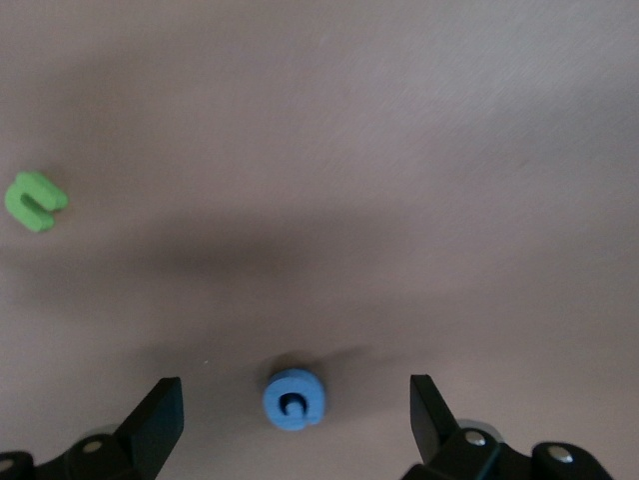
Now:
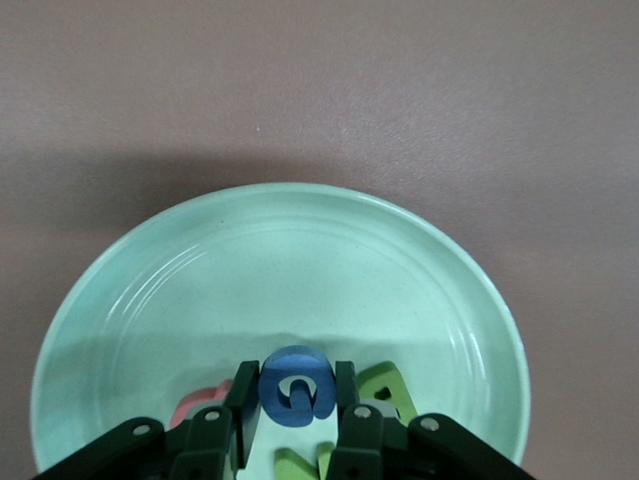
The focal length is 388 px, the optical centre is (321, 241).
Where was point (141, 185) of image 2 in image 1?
out of view
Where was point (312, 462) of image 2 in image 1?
out of view
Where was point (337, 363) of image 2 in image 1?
on the gripper
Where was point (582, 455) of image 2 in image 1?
out of view
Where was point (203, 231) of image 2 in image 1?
out of view
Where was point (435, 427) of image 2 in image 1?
on the gripper
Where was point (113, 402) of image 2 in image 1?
out of view
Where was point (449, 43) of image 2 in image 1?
out of view
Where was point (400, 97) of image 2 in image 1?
out of view
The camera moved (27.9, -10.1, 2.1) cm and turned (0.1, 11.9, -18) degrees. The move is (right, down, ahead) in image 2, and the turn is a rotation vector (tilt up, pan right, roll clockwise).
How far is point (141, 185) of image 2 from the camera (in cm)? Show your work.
Match in image 1: out of view, so can't triangulate
Estimated depth ≈ 15.6 cm
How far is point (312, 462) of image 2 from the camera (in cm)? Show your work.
Match in image 1: out of view, so can't triangulate
Estimated depth ≈ 17.9 cm
